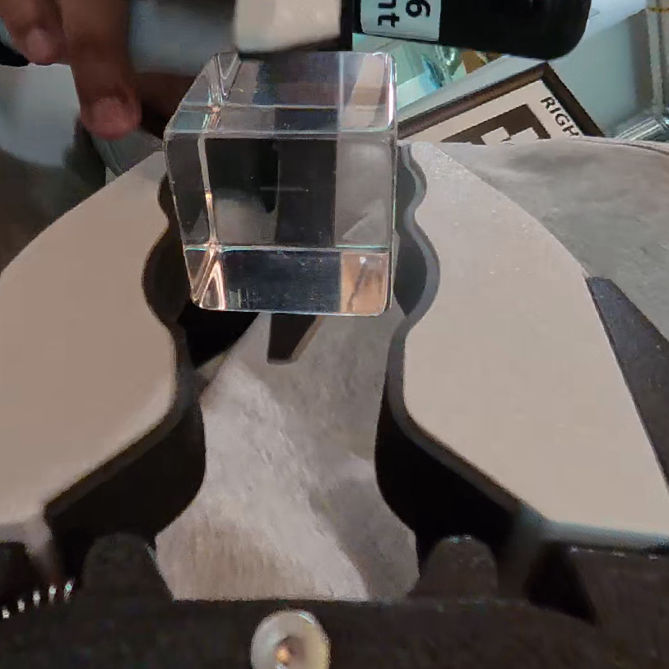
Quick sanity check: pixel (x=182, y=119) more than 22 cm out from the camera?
No.
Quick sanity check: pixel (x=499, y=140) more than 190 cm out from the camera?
No.
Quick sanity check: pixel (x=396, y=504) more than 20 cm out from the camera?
No.
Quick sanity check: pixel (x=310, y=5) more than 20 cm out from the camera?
No.
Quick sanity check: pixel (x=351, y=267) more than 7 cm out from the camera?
Yes.
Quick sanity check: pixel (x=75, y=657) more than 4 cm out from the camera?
Yes.
